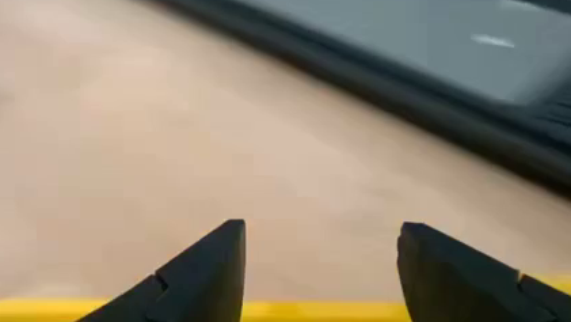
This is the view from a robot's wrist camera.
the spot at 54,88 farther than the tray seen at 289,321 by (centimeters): 15.0
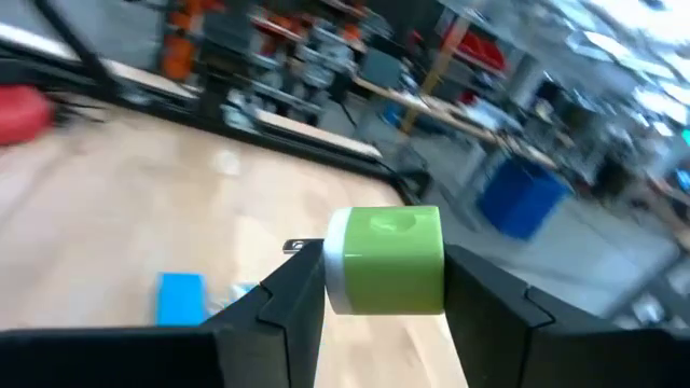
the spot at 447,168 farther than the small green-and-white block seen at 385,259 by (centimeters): 378.3
